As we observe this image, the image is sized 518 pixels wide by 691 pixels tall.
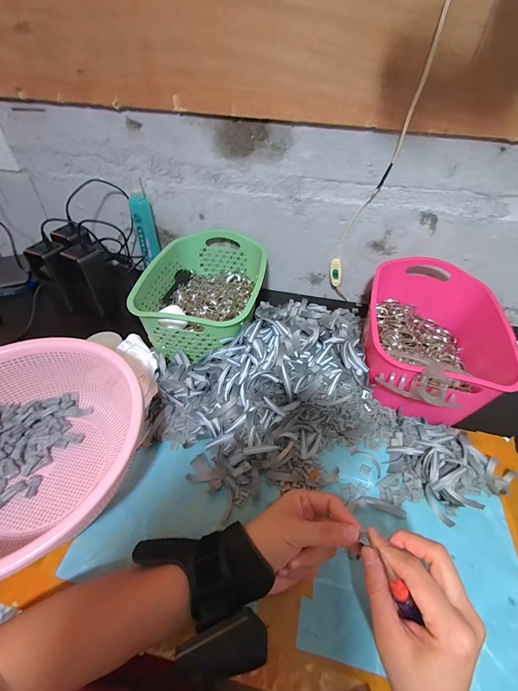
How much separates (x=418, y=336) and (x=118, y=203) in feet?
2.101

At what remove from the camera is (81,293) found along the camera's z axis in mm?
600

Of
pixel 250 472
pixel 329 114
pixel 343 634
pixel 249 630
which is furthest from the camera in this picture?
pixel 329 114

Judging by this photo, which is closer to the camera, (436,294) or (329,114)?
(329,114)

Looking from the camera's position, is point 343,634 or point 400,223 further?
point 400,223

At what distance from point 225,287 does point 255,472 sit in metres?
0.358

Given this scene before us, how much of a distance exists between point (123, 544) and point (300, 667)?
0.700ft

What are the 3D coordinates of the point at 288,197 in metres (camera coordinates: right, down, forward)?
(0.054, -0.269, 0.565)

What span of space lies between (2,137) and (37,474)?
58.9 centimetres

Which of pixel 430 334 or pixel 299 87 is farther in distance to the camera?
pixel 430 334

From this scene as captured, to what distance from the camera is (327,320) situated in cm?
53.4

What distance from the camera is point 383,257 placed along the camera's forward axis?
606 mm

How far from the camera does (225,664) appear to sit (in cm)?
24.0

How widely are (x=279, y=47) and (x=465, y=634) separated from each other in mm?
631

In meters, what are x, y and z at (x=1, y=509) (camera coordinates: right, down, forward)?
(-0.301, 0.191, 0.362)

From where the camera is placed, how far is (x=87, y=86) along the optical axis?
0.477 m

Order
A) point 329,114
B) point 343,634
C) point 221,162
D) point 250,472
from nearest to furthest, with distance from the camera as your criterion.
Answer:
point 343,634 < point 250,472 < point 329,114 < point 221,162

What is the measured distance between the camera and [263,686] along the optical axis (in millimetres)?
278

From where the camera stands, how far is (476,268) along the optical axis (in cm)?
57.9

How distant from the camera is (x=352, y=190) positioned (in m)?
0.533

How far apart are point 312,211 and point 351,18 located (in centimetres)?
24.7

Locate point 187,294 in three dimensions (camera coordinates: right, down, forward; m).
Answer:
(-0.136, -0.097, 0.591)

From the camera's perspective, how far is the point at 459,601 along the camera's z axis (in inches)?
9.02
